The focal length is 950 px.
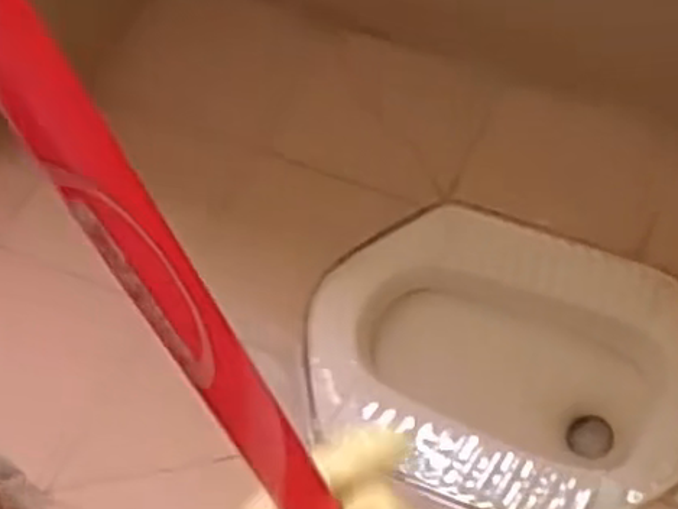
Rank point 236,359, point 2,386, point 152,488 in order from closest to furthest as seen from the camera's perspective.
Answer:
point 236,359, point 152,488, point 2,386

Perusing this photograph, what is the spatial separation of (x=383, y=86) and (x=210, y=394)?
1.221 meters

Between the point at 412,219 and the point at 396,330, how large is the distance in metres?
0.168

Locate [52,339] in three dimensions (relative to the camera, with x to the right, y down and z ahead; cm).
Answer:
(-41.3, 12.9, 148.0)

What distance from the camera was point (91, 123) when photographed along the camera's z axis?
28.3 centimetres

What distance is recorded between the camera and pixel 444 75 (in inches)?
59.53

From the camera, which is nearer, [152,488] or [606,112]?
[152,488]

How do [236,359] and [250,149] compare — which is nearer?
[236,359]

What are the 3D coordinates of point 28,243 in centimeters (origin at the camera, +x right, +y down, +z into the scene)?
(-45.5, -1.0, 153.0)

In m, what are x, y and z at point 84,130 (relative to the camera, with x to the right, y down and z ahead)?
(-0.068, -0.033, 0.283)

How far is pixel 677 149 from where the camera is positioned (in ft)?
4.457

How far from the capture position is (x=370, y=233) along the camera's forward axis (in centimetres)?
143.8

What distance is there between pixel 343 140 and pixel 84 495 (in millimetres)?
628

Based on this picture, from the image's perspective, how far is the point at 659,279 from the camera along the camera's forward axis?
126.8cm

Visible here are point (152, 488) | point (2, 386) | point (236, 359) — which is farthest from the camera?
point (2, 386)

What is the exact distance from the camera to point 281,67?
1529 millimetres

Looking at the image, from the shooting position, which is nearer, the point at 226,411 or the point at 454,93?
the point at 226,411

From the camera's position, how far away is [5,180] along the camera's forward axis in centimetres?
153.2

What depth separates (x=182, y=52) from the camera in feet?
5.066

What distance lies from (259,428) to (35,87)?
139 mm

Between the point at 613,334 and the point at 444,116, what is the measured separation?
1.419 feet

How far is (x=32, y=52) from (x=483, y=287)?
44.51 inches

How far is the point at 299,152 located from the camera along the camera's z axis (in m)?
1.489
